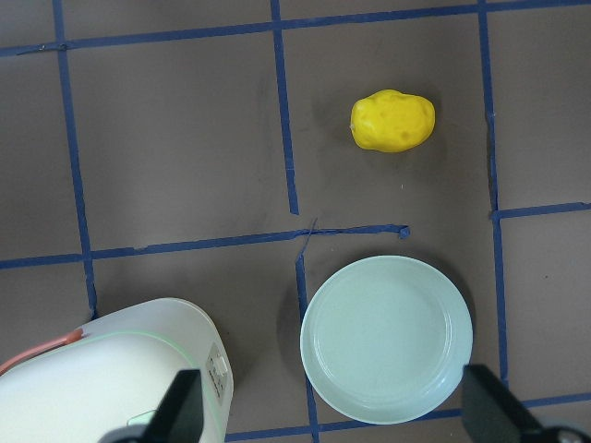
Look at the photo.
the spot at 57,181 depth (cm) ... 49.2
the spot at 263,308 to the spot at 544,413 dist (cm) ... 37.3
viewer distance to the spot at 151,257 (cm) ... 50.2
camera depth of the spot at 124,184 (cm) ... 49.5
